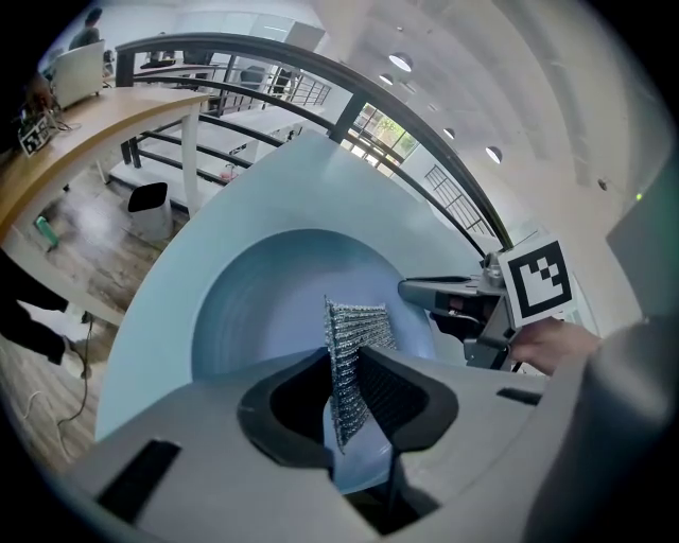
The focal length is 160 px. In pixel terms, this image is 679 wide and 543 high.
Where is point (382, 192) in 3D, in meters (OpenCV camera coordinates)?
(0.124, -0.238, 0.455)

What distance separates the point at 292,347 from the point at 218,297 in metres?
0.079

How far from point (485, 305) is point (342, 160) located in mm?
496

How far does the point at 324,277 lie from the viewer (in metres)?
0.185

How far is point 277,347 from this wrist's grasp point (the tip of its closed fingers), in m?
0.071

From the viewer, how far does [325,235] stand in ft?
0.593

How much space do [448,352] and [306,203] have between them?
0.365 m

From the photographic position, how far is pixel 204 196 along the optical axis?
80.6cm

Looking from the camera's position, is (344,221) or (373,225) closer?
(344,221)

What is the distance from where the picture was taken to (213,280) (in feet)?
0.319

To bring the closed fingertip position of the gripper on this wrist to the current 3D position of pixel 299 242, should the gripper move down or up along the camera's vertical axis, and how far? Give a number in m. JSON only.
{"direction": "up", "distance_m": 0.083}

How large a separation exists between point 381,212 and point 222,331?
38.2cm

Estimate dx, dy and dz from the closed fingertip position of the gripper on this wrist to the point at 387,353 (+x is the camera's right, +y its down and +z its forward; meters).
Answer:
(0.019, -0.005, -0.025)

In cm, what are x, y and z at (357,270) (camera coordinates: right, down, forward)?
(2.0, 0.1, 20.9)

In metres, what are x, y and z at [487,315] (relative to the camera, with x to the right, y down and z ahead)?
(0.149, 0.046, 0.127)

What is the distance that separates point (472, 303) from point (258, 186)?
31.4 centimetres

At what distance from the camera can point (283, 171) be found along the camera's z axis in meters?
0.259

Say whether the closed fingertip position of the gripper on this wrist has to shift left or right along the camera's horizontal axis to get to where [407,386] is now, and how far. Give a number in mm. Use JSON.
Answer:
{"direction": "right", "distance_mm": 20}

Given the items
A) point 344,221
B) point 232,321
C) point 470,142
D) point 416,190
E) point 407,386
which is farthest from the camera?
point 470,142

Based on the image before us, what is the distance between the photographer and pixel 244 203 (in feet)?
0.603

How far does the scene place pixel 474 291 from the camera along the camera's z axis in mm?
131

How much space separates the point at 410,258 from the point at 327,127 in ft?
2.109

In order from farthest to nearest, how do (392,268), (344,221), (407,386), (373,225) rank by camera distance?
(373,225) → (344,221) → (392,268) → (407,386)

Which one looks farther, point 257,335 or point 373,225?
point 373,225

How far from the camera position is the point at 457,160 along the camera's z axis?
56.1 centimetres

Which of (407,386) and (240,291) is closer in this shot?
(407,386)

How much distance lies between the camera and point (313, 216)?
24.0 cm
